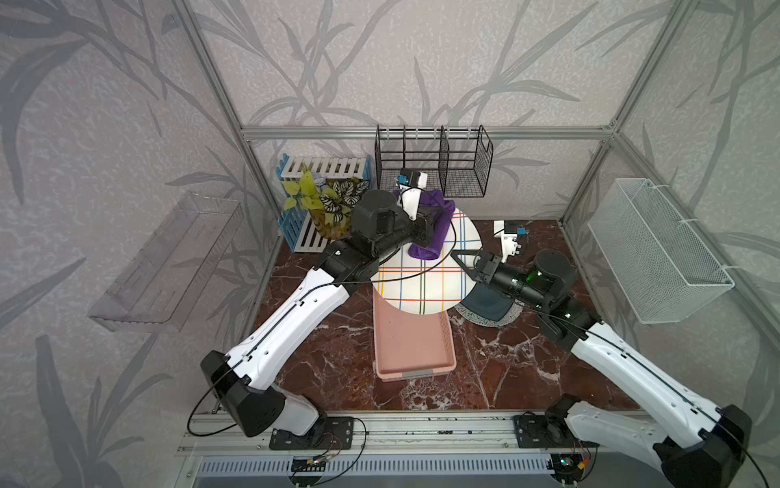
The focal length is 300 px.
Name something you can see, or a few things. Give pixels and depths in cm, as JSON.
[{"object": "aluminium frame", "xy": [430, 131], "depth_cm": 93.8}]
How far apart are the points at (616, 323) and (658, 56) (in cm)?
77.8
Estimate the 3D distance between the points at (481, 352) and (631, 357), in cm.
46.6
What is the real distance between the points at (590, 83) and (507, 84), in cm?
24.1
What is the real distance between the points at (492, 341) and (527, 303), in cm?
37.4
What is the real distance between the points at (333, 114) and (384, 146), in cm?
19.2
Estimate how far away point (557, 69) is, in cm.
84.7
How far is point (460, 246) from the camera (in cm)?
64.5
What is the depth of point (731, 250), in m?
0.637
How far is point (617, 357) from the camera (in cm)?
46.7
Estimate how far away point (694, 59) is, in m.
0.715
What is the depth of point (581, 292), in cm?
103.0
